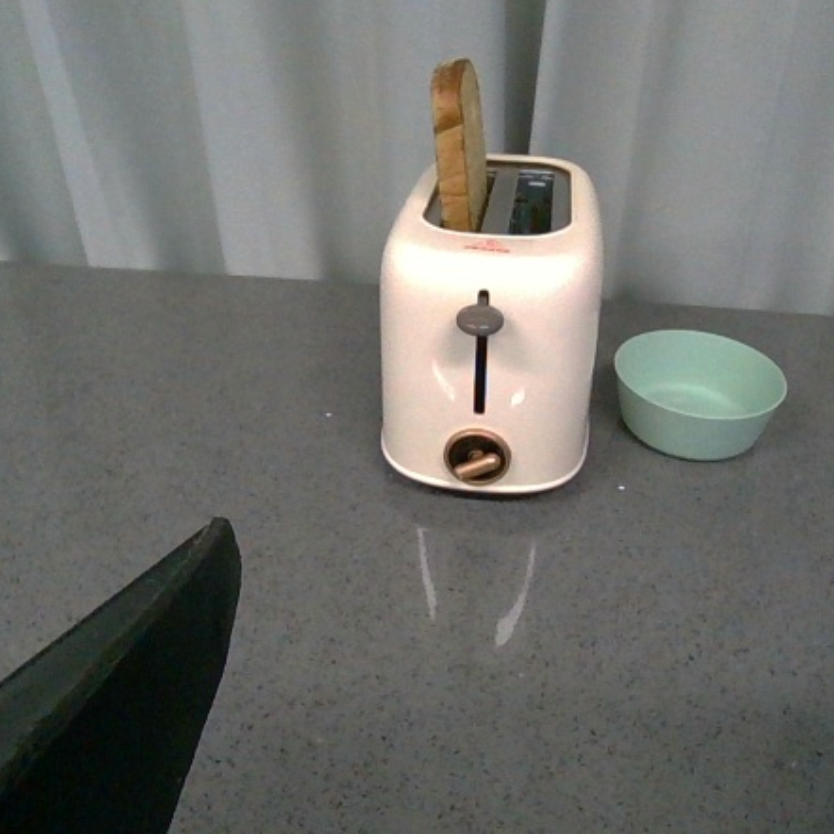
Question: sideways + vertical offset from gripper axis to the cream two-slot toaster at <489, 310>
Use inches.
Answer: 0.2 in to the right and 3.5 in down

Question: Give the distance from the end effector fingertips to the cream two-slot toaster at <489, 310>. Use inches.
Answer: 11.5 in

